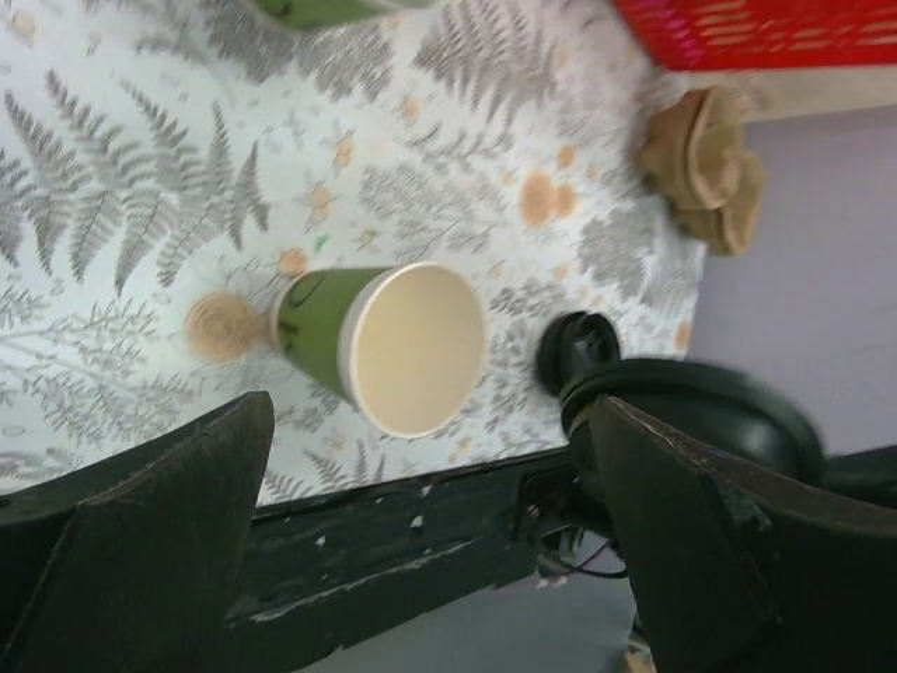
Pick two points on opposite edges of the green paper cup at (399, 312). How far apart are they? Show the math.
True span ~ 7.8 cm
Endpoints: (338, 392), (437, 265)
Span in the image = sqrt((437 - 338)**2 + (392 - 265)**2) = 161 px
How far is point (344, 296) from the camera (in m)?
0.26
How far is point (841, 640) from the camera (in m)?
0.06
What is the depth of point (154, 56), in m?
0.27
